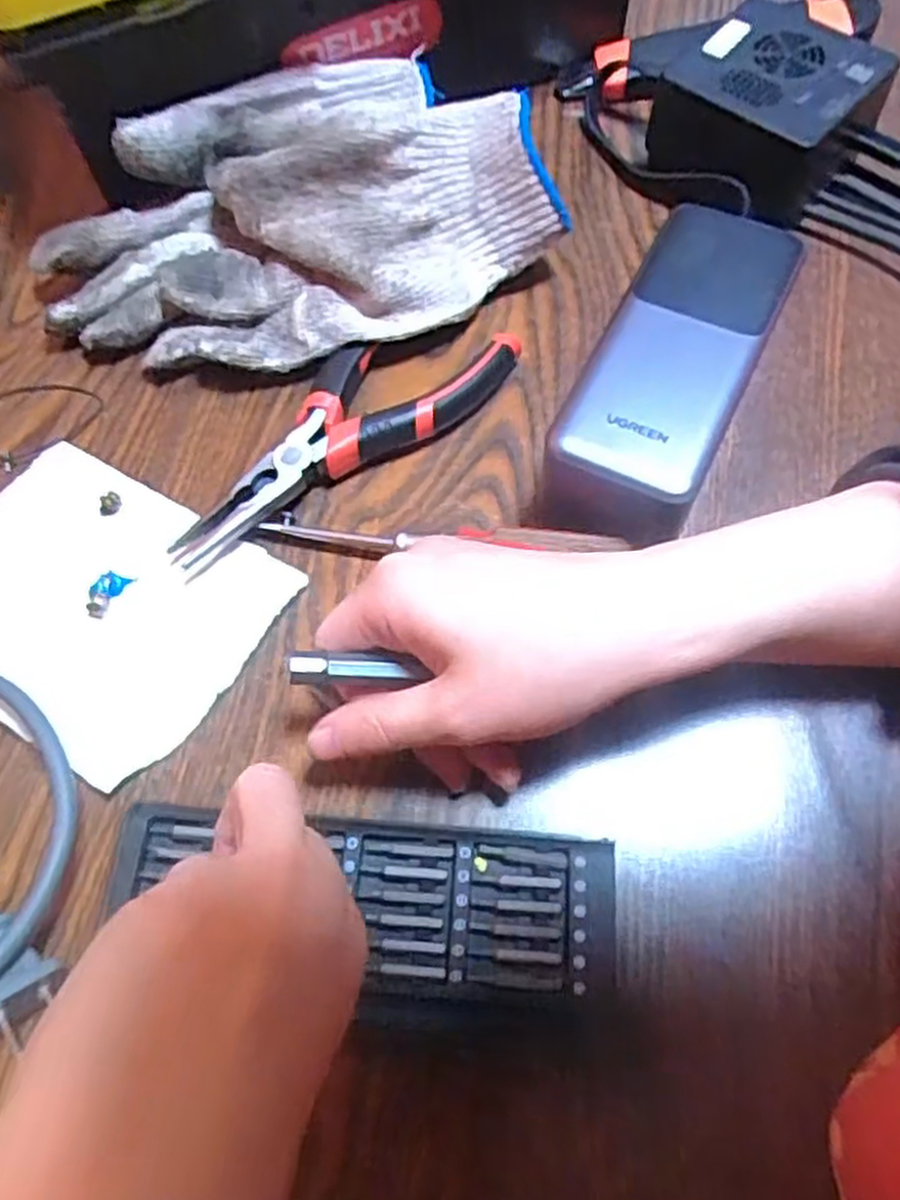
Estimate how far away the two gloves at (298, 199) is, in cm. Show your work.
Edge pixels: (30, 269), (532, 126)
Physical span ~ 22.4 cm
Apparent span = sqrt((532 - 30)**2 + (269 - 126)**2) = 522 px
Focal length ~ 820 px
Distance from the camera = focal length * physical span / apparent span = 820 * 22.4 / 522 = 35.2 cm
